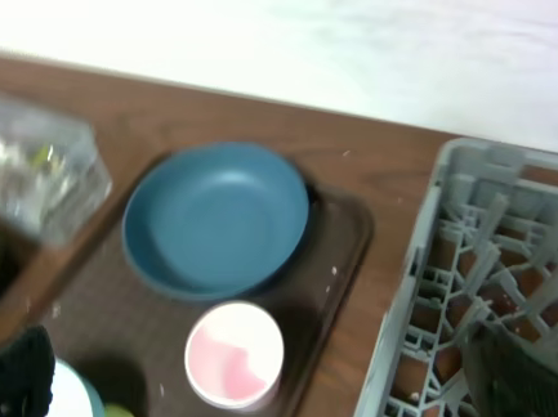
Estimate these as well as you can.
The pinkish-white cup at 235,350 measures 8 centimeters across.
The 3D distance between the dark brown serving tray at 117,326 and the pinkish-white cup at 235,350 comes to 14 centimeters.
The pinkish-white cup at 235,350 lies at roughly 38 centimeters from the camera.
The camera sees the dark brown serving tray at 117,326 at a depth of 44 centimeters.
